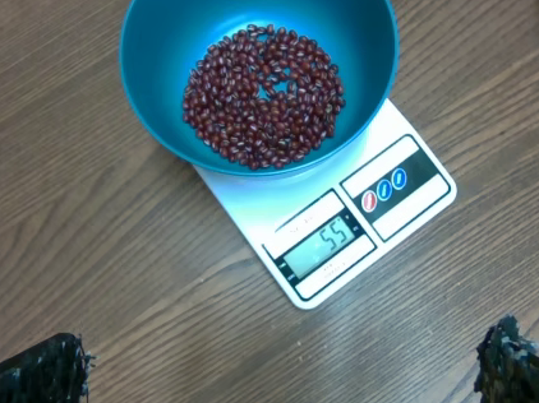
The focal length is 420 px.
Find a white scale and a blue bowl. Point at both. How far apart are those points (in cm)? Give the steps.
White scale: at (323, 218), depth ≈ 30.7 cm
Blue bowl: at (184, 14), depth ≈ 29.0 cm
Gap across the image ≈ 17.5 cm
Depth gap = 30.7 − 29.0 = 1.7 cm
Straight-line distance = √(gap across the image² + depth gap²) = √(17.5² + 1.7²) = 17.6 cm
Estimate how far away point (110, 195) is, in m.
0.337
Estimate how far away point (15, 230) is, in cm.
33.4
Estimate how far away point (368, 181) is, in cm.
31.1
